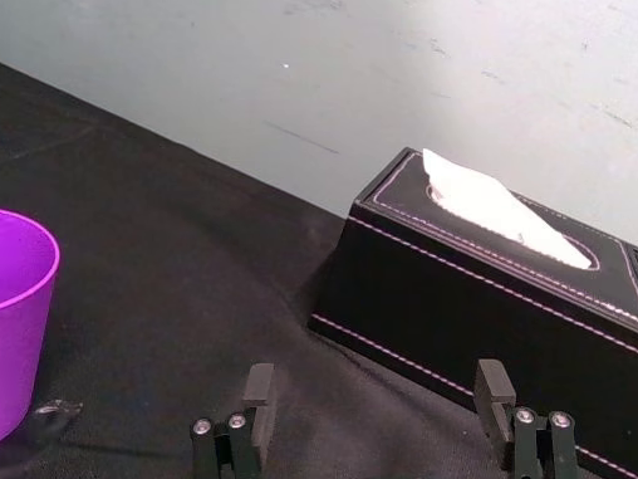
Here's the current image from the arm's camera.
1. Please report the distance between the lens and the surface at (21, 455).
Approximately 8.1 inches.
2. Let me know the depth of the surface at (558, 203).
Approximately 24.4 inches.
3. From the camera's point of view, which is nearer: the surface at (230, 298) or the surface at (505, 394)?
The surface at (505, 394).
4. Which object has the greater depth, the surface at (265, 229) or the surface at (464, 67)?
The surface at (464, 67).
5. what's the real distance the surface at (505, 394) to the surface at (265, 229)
Approximately 10.5 inches.
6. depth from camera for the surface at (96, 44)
Approximately 31.1 inches.
